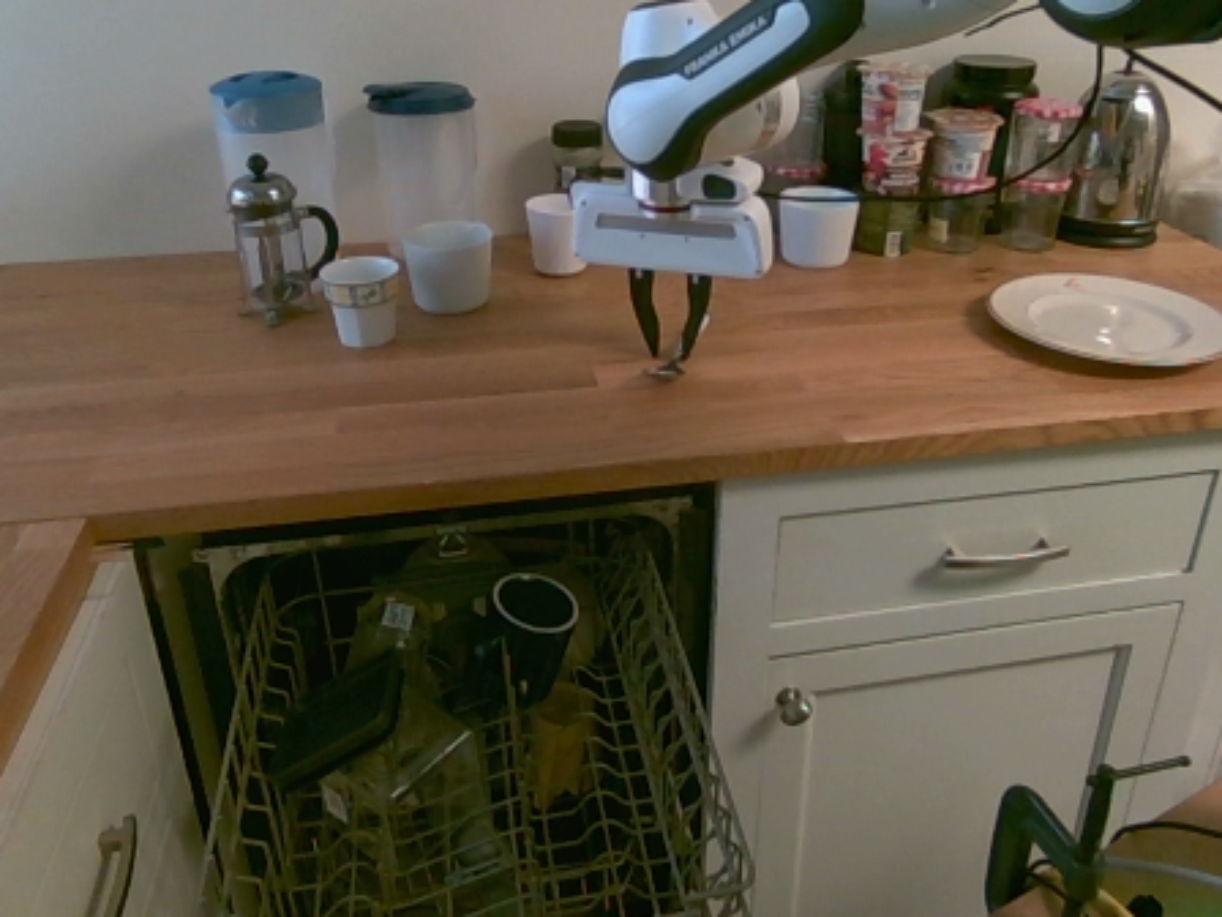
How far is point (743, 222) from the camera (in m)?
1.010
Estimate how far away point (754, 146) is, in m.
0.926
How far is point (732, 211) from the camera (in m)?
1.006
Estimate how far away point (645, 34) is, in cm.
95.2
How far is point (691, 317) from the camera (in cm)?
108.7
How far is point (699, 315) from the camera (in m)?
1.082
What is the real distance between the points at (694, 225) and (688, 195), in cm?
4.2
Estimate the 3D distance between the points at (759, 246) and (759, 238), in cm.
0.8
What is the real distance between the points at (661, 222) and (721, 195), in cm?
7.7
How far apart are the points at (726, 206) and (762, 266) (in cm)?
6.8
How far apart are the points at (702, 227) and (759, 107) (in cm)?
16.4
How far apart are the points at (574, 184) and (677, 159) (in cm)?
23.6
